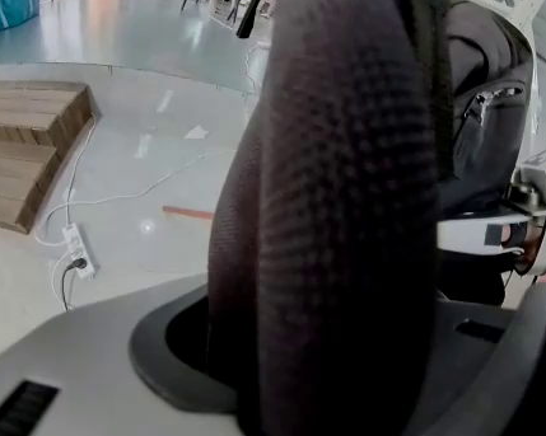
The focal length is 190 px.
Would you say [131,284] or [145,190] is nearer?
[131,284]

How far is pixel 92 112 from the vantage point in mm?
636

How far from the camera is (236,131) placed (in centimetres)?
94.6

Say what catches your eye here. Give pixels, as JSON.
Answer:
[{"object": "padded strap", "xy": [349, 174]}]

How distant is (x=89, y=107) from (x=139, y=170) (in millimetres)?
486

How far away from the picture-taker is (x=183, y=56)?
749mm

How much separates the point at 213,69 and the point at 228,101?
23.4 cm

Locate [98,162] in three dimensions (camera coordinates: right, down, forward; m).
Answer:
(-0.729, -0.199, 0.598)

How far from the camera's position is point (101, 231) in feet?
1.722

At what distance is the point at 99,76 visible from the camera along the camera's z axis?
1.688 ft

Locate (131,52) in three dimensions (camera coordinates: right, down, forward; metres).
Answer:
(-0.743, -0.823, 0.603)

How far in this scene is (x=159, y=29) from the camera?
0.825 metres

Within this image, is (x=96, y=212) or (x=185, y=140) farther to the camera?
(x=185, y=140)

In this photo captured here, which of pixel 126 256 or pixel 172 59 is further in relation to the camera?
pixel 172 59

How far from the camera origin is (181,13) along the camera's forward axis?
1180 millimetres

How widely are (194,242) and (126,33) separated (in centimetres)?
142.0

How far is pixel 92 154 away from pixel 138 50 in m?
0.634

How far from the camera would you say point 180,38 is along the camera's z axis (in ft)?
2.782
